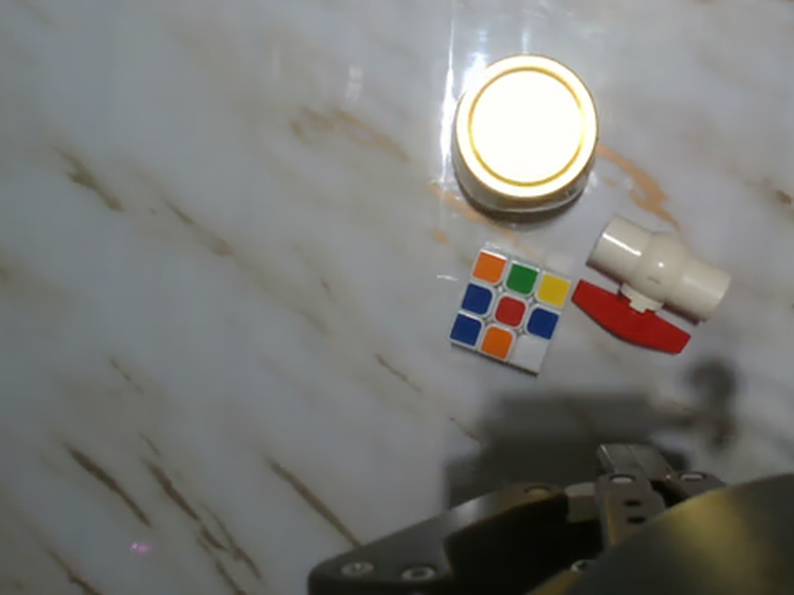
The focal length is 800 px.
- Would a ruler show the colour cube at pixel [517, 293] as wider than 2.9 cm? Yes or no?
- yes
